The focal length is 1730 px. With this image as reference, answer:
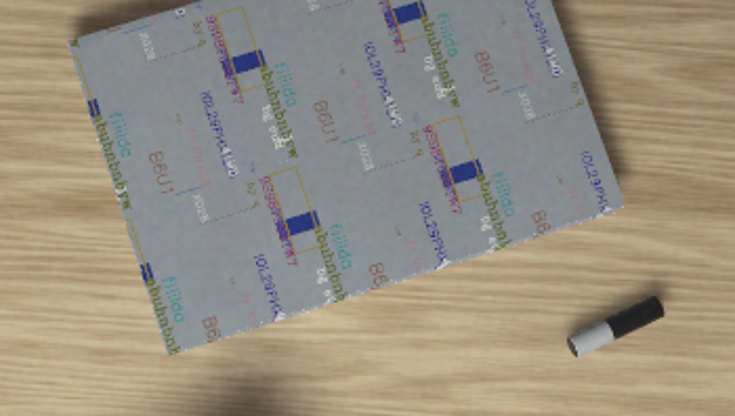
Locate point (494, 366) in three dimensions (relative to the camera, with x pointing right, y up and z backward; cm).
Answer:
(5.6, -7.0, -76.9)

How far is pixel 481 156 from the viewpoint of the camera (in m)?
0.771

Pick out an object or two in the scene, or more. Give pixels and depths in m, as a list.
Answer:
- book (343, 129): 0.766 m
- battery (616, 326): 0.768 m

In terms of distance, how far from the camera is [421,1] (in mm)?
782

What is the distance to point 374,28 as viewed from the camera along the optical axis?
30.59 inches

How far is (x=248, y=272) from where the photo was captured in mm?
749

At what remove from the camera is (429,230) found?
0.762 m

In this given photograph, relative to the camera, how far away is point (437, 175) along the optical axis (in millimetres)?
767

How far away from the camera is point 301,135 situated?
0.764 meters

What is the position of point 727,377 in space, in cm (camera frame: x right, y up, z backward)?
(16.1, -7.6, -78.0)

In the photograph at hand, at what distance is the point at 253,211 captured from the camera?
2.476 ft
